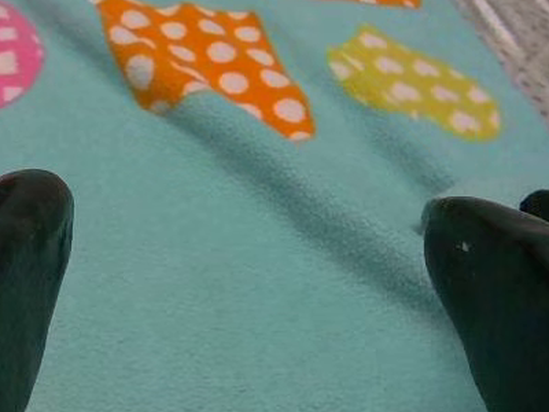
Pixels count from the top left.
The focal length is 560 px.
Prompt: Tell me the distance between the camera and point (128, 132). Give it in inches. Leave out the unit.
Response: 11.1

Prompt: what depth is point (507, 183) at
Give it in inches. Leave out the unit.
Response: 13.4

Prompt: depth check: point (288, 21) vs point (537, 355), which is farther
Response: point (288, 21)

Prompt: depth check: point (518, 128) beyond point (63, 256)? True or false?
Response: true

Prompt: Compute the depth of point (26, 344) in camera coordinates. Give it in inches. Leave out the unit.
Response: 3.0

Prompt: Not the pixel distance, the real one: how far is point (537, 355) from point (518, 128) in inches? Leave out the unit.
Response: 13.6

